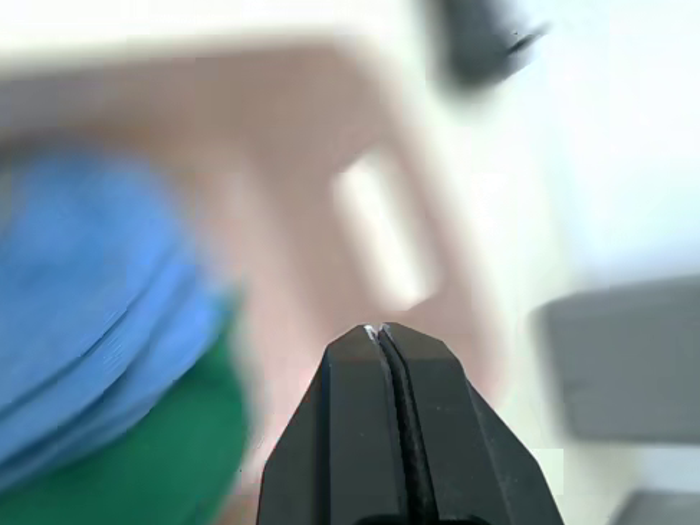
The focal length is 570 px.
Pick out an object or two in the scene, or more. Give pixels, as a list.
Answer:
- green socks (91, 518)

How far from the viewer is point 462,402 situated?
69mm

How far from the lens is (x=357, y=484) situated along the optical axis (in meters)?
0.058

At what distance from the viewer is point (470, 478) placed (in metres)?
0.060

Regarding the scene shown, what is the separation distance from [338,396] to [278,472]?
1.2 cm

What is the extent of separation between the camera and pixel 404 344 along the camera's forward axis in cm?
8.1

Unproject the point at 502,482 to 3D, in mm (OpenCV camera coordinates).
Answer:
(17, 24, 61)

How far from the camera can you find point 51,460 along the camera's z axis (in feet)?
0.492

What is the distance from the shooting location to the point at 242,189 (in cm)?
26.7

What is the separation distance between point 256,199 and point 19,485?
16.0 centimetres

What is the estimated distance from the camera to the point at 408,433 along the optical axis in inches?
2.59

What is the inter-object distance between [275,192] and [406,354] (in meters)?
0.202

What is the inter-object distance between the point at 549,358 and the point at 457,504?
514 mm

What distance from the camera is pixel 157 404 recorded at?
0.173 meters

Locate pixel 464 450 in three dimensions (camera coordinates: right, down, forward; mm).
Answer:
(13, 21, 63)
